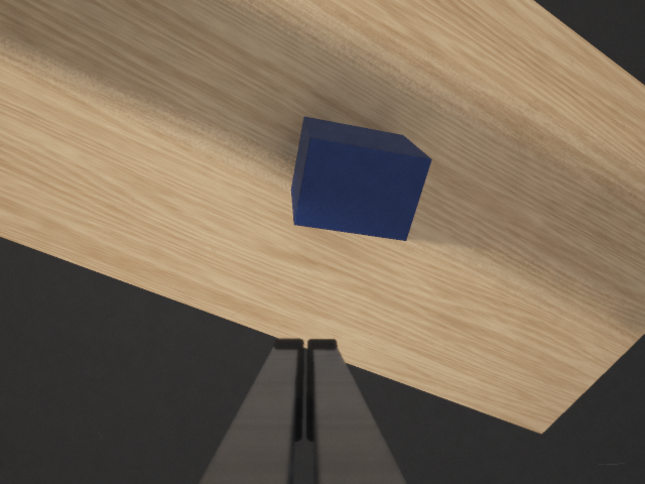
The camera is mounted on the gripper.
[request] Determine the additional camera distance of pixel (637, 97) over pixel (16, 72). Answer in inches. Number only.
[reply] 1.5
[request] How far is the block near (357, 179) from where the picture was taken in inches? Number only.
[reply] 8.4
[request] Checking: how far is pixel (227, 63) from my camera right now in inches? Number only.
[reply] 9.2
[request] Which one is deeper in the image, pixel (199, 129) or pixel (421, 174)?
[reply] pixel (199, 129)
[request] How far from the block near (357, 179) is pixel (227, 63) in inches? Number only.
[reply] 3.9
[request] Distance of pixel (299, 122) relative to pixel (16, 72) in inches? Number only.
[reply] 6.0
